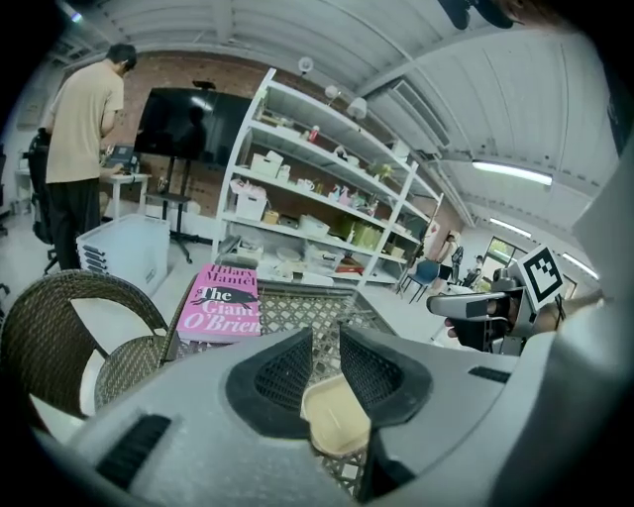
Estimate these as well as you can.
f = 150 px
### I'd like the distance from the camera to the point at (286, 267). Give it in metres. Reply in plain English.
Estimated at 1.49 metres.

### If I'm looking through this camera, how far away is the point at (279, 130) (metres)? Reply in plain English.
Maybe 1.03 metres.

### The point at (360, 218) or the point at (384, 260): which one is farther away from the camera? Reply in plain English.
The more distant is the point at (384, 260).

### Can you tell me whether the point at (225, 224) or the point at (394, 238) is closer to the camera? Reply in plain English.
Going with the point at (225, 224).

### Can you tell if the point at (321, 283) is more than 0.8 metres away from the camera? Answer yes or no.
Yes.

